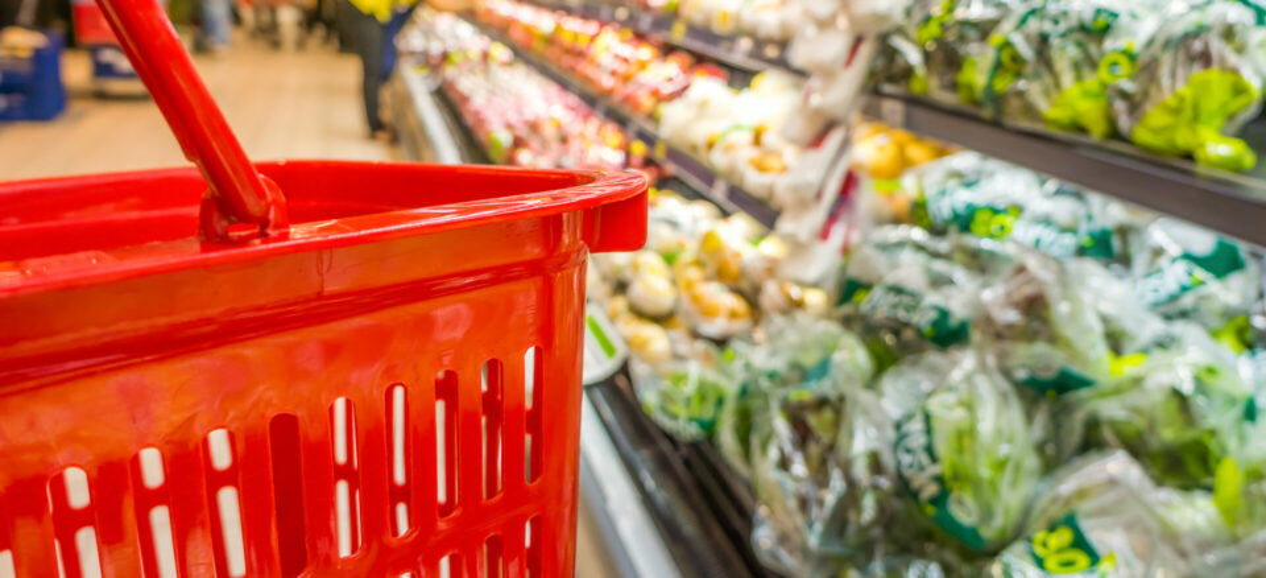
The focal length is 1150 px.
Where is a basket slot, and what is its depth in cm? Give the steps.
Pixel: (346, 477)
Endpoints: (342, 397), (350, 557)
Span in pixels = sqrt((350 - 342)**2 + (557 - 397)**2) = 160 px
True span ~ 6.3 cm
Distance from the camera = focal length * true span / span in pixels = 1150 * 6.3 / 160 = 45.3 cm
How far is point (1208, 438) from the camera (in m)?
0.579
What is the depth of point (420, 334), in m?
0.402
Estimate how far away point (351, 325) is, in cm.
38.9
